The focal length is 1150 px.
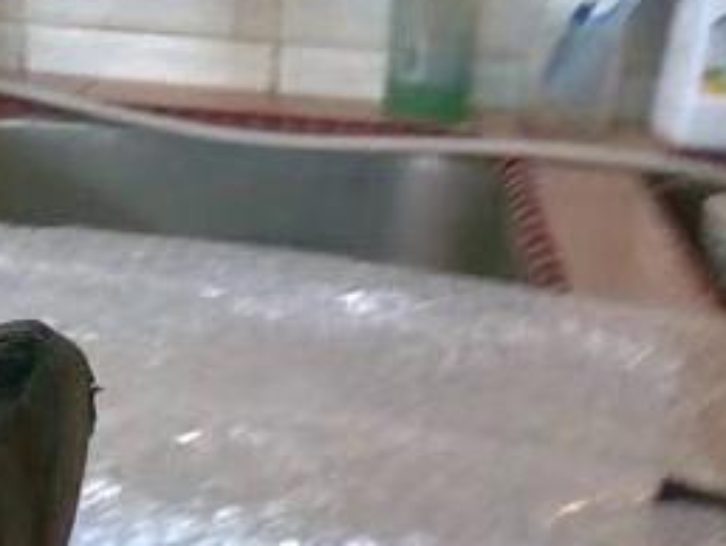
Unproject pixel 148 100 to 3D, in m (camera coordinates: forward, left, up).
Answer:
(0.804, 0.151, 0.122)

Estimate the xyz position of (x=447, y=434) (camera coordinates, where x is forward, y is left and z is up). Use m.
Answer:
(0.357, -0.027, -0.050)

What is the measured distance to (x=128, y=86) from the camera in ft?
2.76

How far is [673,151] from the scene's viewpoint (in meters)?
0.77

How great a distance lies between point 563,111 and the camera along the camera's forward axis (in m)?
0.77

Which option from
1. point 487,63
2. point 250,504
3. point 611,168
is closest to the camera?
point 250,504

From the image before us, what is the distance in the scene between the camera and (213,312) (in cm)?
40.8

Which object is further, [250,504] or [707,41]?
[707,41]

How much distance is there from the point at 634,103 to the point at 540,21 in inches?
3.88

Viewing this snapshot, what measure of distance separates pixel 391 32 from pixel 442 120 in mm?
70

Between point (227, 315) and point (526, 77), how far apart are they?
1.388ft

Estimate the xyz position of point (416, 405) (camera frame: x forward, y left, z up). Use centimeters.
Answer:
(36.7, -1.7, -4.3)

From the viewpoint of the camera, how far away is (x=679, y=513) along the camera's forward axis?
0.34 metres

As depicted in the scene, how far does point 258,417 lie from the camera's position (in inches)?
13.93

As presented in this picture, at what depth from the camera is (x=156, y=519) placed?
31.3 cm

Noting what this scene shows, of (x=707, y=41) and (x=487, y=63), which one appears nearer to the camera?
(x=707, y=41)

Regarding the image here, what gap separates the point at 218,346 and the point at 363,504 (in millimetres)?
93

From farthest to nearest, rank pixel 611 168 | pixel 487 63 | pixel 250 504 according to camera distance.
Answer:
pixel 487 63 > pixel 611 168 > pixel 250 504

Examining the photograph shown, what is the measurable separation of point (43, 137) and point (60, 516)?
720mm

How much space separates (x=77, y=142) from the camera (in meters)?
0.78

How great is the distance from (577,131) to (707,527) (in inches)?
18.88

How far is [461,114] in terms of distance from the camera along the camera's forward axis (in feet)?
2.65
